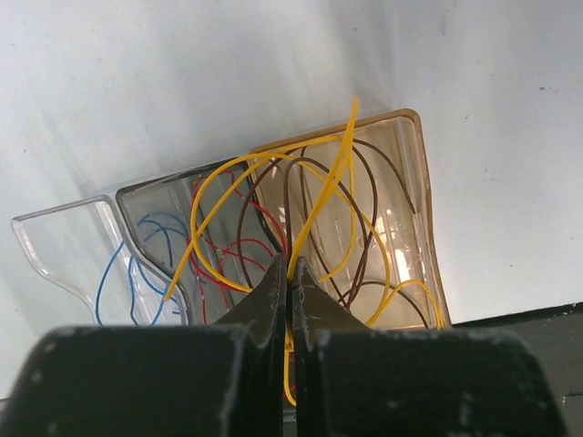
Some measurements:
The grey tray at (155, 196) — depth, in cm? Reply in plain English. In this image, the depth of the grey tray at (155, 196) is roughly 26.1 centimeters.
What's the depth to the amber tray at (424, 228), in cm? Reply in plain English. Seen from the camera, the amber tray at (424, 228) lies at a depth of 22.8 centimeters.
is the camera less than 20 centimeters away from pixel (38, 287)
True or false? false
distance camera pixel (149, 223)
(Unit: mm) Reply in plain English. The depth of pixel (149, 223) is 269 millimeters.
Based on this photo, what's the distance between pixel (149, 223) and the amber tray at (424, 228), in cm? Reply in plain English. Measured in 3D, the distance from pixel (149, 223) to the amber tray at (424, 228) is 19.7 centimeters.
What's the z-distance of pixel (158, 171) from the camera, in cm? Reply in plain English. The depth of pixel (158, 171) is 25.5 centimeters.
